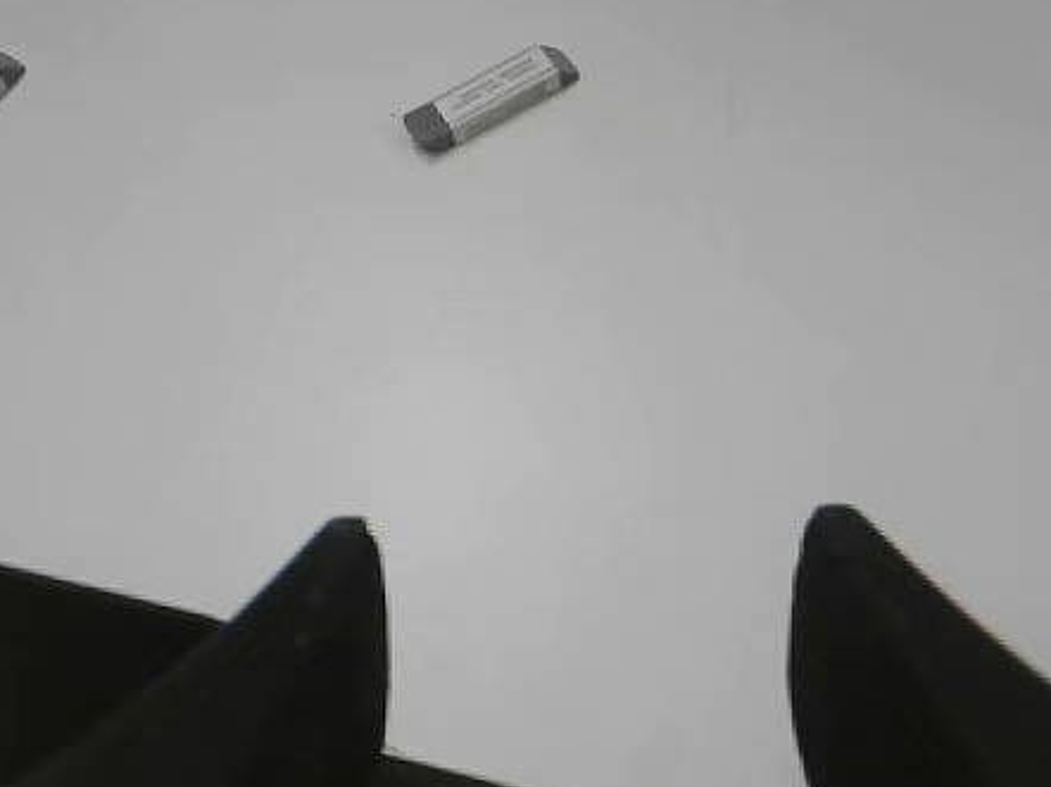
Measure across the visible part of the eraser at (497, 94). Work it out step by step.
True size ~ 5.9 cm
Endpoints: (415, 139), (563, 58)
Size in pixels = sqrt((563 - 415)**2 + (139 - 58)**2) = 169 px
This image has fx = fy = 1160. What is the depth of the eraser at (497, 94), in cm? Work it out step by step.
Distance = focal length * true size / size in pixels = 1160 * 5.9 / 169 = 40.5 cm
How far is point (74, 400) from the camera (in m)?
0.369
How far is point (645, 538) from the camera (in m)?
0.340
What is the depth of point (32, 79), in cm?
42.6
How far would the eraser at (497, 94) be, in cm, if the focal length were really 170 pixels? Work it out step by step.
Distance = focal length * true size / size in pixels = 170 * 5.9 / 169 = 5.9 cm
